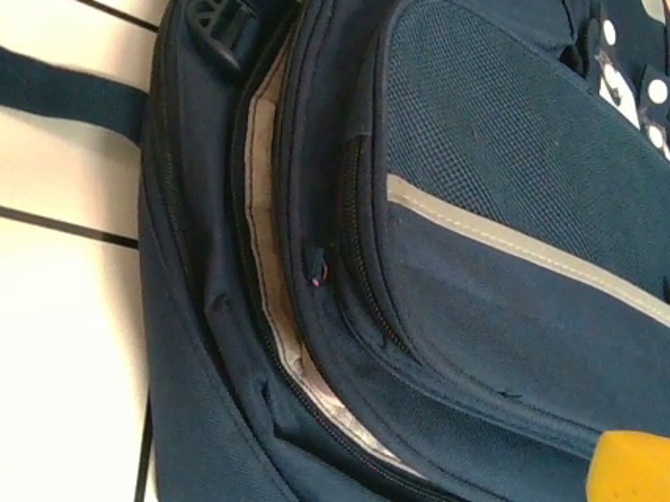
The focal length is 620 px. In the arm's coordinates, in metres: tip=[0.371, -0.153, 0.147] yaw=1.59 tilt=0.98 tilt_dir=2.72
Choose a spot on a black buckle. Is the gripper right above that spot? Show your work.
Black buckle: pixel (223, 24)
Where the gripper would land: (63, 471)
Error right in the picture ~ 0.031 m
Error up in the picture ~ 0.167 m
Picture right, in the arm's axes = (cos(yaw), sin(yaw)) = (cos(1.59), sin(1.59)) = (-0.019, 1.000)
Picture up, in the arm's axes = (-sin(yaw), cos(yaw)) = (-1.000, -0.019)
Move = error right * picture right + error up * picture up = 0.031 * (-0.019, 1.000) + 0.167 * (-1.000, -0.019) = (-0.168, 0.028) m
Target = tip + move = (0.371, -0.153) + (-0.168, 0.028) = (0.203, -0.125) m
Distance to move = sqrt((-0.168)**2 + 0.028**2) = 0.170 m
Lined up (within 0.02 m)? 0.170 >= 0.02, so no
